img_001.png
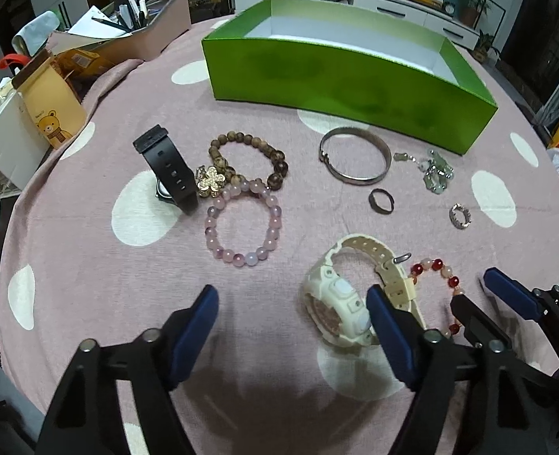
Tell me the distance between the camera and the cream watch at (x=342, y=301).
103 mm.
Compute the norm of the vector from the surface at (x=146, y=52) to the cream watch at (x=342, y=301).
447 mm.
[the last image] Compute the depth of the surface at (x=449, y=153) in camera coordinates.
193 mm.
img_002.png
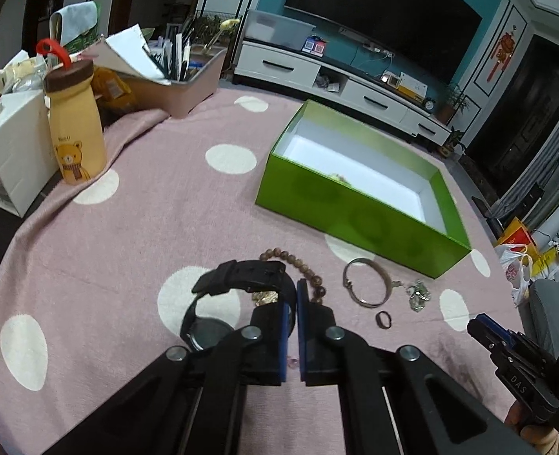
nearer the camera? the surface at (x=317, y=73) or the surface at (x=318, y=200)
The surface at (x=318, y=200).
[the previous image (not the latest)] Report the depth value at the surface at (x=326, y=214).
166 mm.
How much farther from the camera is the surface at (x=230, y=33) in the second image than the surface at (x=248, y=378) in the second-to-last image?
1214 mm.
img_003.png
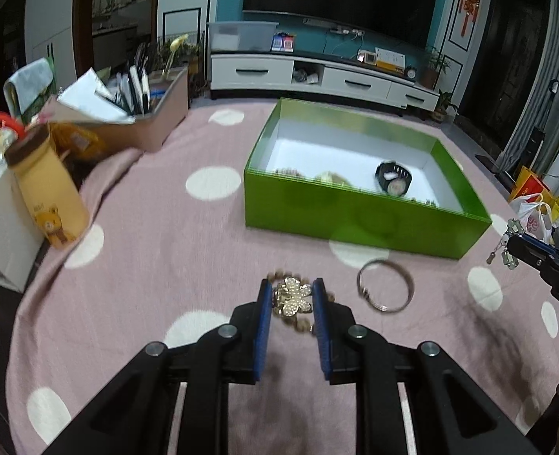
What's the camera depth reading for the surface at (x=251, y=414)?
136 mm.
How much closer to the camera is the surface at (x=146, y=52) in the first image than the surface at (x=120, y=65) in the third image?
1892 mm.
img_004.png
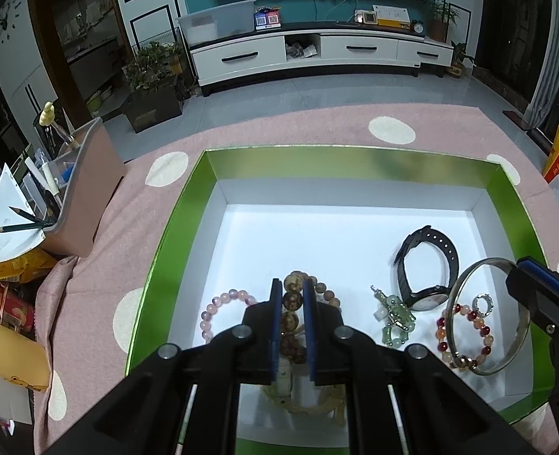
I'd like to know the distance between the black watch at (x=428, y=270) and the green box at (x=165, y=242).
207 mm.
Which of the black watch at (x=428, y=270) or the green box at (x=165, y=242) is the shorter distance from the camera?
The green box.
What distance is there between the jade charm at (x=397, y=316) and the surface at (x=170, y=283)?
164 mm.
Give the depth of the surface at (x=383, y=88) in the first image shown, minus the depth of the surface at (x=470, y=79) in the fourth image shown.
-1367 mm.
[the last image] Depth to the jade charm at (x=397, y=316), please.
156 mm.
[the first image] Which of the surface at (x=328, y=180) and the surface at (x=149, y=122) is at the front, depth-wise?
The surface at (x=328, y=180).
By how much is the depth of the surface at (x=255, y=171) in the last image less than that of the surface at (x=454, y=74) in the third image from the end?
1291 mm.
